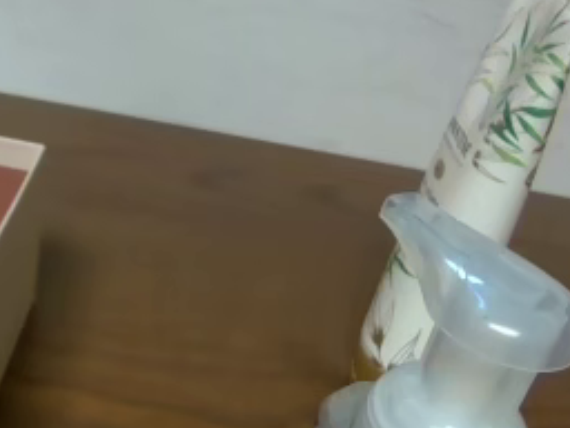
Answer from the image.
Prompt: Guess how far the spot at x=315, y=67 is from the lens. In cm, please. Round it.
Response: 59 cm

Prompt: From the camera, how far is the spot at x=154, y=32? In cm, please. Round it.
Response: 57 cm

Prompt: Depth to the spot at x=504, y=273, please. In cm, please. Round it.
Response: 16 cm

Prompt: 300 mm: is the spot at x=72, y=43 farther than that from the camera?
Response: yes

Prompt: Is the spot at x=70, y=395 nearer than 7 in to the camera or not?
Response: no

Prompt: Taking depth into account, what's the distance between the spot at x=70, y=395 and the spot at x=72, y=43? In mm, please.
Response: 345 mm

